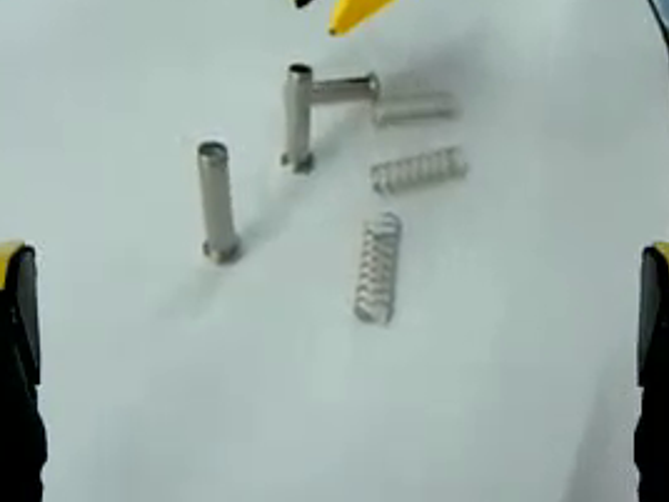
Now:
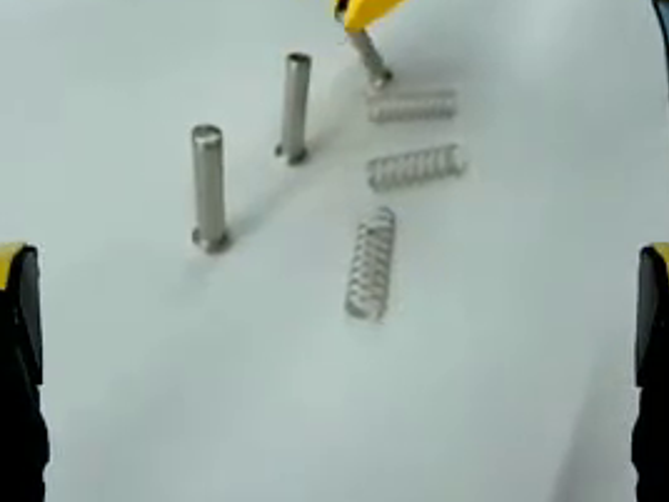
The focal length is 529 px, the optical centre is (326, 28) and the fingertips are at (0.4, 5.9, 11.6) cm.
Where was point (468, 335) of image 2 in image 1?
[474, 337]
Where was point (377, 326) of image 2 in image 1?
[384, 331]
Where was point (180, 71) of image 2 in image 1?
[181, 77]
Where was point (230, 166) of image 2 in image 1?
[237, 178]
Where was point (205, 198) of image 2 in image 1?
[213, 211]
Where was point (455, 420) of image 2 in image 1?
[463, 420]
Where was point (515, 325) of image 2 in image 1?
[520, 326]
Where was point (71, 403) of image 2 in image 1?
[81, 420]
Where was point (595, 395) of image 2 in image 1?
[602, 396]
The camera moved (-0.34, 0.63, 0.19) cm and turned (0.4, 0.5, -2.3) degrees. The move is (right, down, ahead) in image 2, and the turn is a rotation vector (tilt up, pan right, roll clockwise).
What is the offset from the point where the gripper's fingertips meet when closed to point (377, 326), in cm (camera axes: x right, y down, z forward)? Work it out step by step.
Match in image 1: (384, 331)
Lens distortion: too large to triangulate
Depth: about 17.6 cm
Right of the camera: about 1.9 cm
Down from the camera: about 11.2 cm
Offset = (right, down, depth) - fingertips = (1.9, 11.2, 17.6) - (0.4, 5.9, 11.6) = (1.5, 5.3, 6.0) cm
Would closing now pinch that exact spot? no
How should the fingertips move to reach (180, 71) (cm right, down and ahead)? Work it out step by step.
Match in image 1: (181, 77)
Lens distortion: small
Without the rotation = (181, 77) rotated by (-0.4, -0.5, 2.3) degrees = (174, 75)
Parallax in x = 174 - 180 = -6 px, too small to triangulate
Depth: about 32.9 cm
Right of the camera: about -9.3 cm
Down from the camera: about 2.7 cm
Offset = (right, down, depth) - fingertips = (-9.3, 2.7, 32.9) - (0.4, 5.9, 11.6) = (-9.7, -3.2, 21.3) cm
Would closing now pinch that exact spot? no
